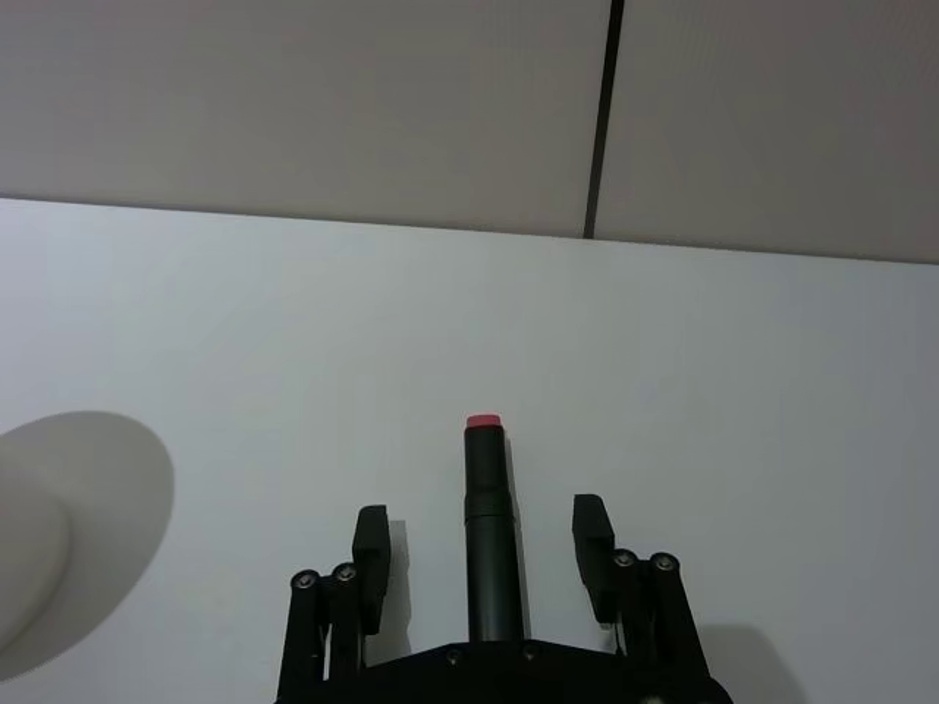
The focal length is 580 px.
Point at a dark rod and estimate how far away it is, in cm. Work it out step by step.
Location: (493, 590)
Endpoints: (465, 529), (513, 527)
Apparent size = √((513 − 465)² + (529 − 527)²) = 48 px
Physical size ≈ 1.4 cm
Depth = focal length × physical size ÷ apparent size = 580 × 1.4 ÷ 48 = 16.9 cm
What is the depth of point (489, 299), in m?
0.250
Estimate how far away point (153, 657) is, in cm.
18.0
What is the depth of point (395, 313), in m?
0.250
